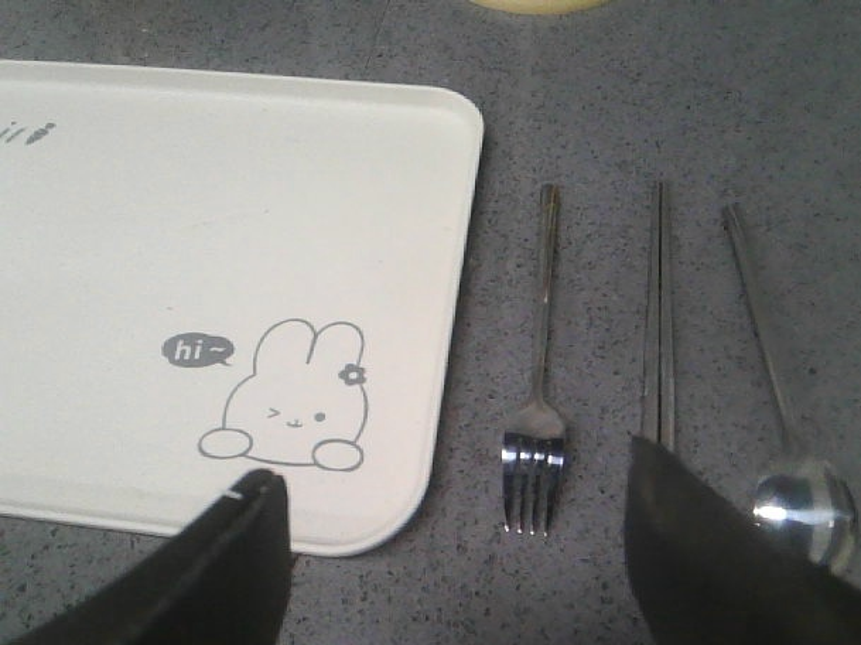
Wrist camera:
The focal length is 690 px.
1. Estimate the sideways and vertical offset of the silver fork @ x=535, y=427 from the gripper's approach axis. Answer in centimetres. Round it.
3 to the right, then 7 down
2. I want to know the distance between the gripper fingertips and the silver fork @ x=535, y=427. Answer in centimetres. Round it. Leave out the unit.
17
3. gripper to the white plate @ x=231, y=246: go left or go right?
left
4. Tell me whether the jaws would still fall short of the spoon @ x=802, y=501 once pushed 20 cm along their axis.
no
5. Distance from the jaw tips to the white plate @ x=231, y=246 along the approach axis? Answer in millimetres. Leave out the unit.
238
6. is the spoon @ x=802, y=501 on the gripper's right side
yes
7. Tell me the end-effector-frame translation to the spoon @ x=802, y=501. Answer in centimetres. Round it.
13 to the right, then 9 down, then 13 forward
